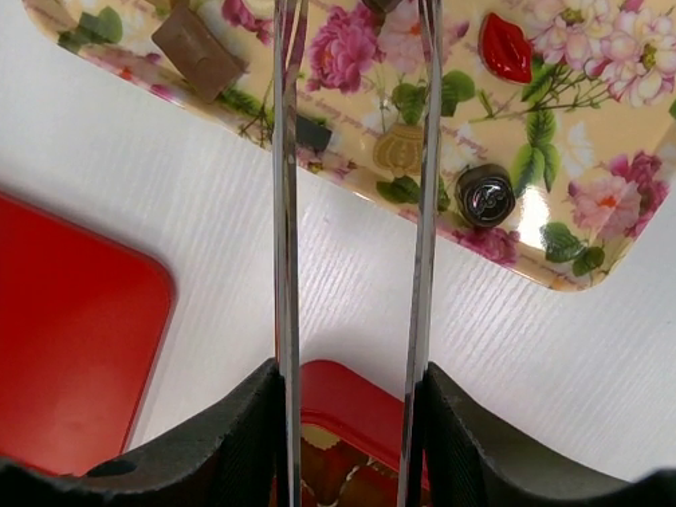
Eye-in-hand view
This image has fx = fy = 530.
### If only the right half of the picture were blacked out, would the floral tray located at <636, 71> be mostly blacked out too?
yes

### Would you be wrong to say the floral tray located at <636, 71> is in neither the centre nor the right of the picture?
yes

